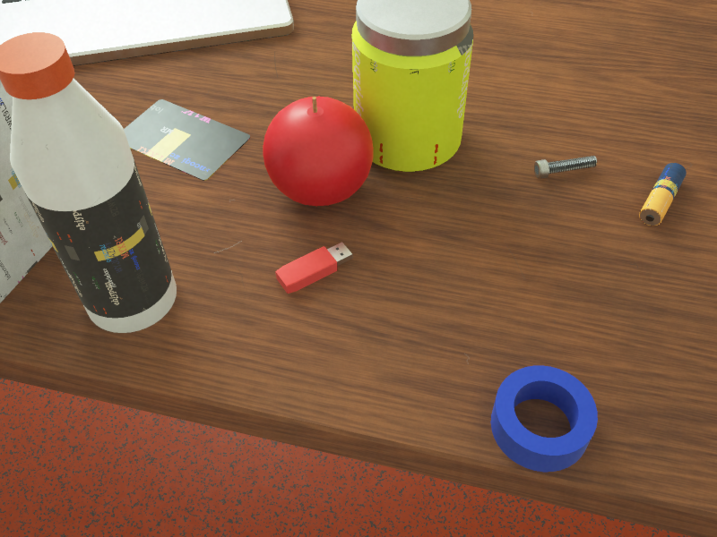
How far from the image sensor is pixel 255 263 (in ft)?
1.504

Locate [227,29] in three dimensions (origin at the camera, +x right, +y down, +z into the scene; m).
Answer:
(-0.107, -0.195, 0.600)

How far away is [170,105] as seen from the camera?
0.557 metres

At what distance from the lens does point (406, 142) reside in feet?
1.575

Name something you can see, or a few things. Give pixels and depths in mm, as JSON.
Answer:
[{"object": "bottle", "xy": [84, 187], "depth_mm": 340}, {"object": "USB stick", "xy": [312, 267], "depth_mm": 444}, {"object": "bolt", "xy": [563, 166], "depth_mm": 497}, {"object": "battery", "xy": [662, 194], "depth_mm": 470}]

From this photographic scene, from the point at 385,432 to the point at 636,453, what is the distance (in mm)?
128

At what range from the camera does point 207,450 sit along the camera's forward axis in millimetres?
1251

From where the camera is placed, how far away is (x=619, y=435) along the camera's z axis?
0.382 meters

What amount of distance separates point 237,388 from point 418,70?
21.2 centimetres

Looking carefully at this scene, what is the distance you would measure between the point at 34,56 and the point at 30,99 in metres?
0.018

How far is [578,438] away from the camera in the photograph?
36.0cm

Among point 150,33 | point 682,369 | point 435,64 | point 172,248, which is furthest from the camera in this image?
point 150,33

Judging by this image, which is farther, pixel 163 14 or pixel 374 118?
pixel 163 14

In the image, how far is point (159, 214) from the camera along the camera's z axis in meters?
0.486

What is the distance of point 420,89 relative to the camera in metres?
0.447

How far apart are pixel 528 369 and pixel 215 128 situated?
291mm

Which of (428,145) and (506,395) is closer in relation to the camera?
(506,395)

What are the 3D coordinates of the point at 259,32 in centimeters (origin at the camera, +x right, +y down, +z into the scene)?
(-8.1, -19.3, 60.4)
